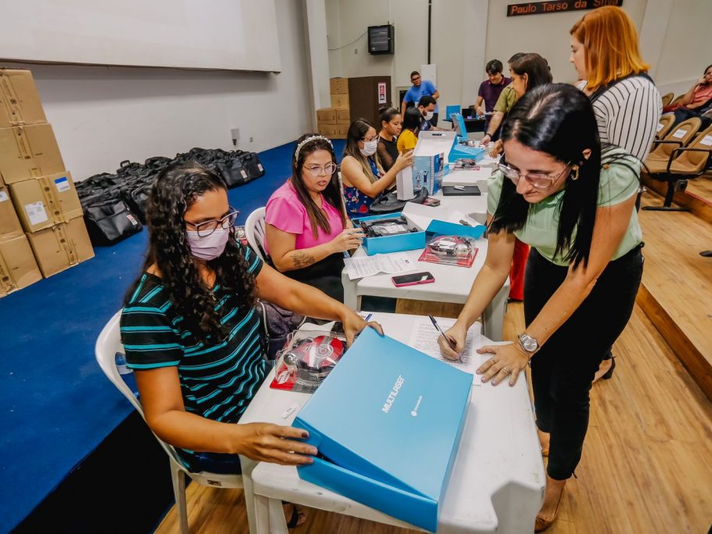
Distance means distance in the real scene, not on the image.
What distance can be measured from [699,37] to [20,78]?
404 inches

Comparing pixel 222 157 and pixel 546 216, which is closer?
pixel 546 216

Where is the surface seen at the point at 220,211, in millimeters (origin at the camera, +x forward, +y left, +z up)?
(1077, 366, 149)

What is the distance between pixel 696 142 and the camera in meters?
4.12

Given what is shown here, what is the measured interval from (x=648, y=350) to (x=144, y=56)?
5549 mm

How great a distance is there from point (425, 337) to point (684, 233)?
3.69m

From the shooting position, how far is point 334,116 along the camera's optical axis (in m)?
9.28

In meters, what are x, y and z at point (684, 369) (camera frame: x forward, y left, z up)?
(2.16, -1.82, -0.57)

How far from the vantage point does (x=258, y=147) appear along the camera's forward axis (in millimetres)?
7510

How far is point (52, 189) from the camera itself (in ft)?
9.68

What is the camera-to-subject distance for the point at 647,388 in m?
2.04

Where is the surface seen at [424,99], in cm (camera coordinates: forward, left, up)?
(552, -97, 235)

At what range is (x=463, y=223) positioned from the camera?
2.02 m

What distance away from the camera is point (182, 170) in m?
1.05

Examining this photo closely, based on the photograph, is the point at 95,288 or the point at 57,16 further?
the point at 57,16

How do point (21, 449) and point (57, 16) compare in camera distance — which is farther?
point (57, 16)

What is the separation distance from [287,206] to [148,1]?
433cm

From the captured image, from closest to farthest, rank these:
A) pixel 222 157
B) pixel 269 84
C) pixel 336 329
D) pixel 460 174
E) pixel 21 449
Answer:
1. pixel 336 329
2. pixel 21 449
3. pixel 460 174
4. pixel 222 157
5. pixel 269 84

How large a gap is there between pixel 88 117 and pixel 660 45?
959cm

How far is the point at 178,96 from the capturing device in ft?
18.0

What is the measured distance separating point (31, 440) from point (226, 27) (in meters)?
6.16

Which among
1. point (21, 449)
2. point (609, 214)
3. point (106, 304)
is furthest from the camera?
point (106, 304)

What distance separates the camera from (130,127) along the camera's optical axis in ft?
15.5
